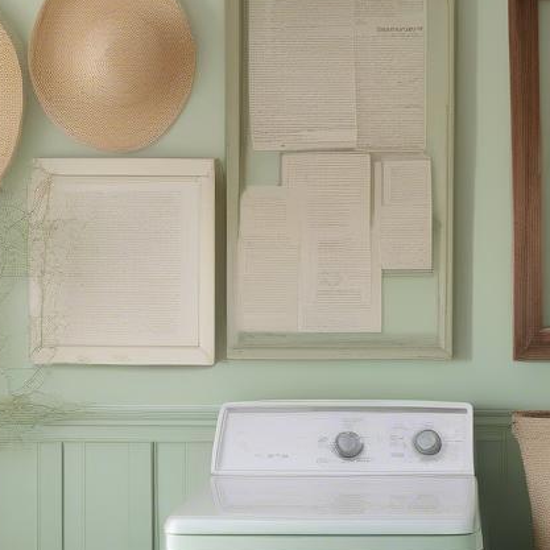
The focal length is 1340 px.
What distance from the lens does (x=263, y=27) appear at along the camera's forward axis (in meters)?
2.90

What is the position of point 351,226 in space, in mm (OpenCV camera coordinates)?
(164, -104, 2867)

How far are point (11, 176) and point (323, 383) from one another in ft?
2.61

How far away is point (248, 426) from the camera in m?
2.72

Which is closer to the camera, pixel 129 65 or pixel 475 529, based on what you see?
pixel 475 529

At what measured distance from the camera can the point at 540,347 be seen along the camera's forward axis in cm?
281

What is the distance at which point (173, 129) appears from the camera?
2.92 metres

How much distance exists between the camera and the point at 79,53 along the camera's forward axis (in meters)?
2.89

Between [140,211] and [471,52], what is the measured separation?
78 cm

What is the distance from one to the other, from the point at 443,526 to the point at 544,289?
2.76 feet

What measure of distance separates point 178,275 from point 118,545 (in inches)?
23.2

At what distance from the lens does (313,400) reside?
2.82m

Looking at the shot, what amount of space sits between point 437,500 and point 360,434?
0.36 m

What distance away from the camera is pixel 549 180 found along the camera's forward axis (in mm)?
2849

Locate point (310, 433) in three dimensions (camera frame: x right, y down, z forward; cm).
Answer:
(7, 32, 270)

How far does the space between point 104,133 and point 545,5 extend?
976mm

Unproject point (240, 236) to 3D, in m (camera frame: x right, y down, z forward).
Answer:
(-0.07, -0.08, 2.88)

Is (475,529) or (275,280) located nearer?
(475,529)

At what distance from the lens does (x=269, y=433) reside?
2709 mm

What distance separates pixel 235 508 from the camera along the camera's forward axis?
2.28 meters
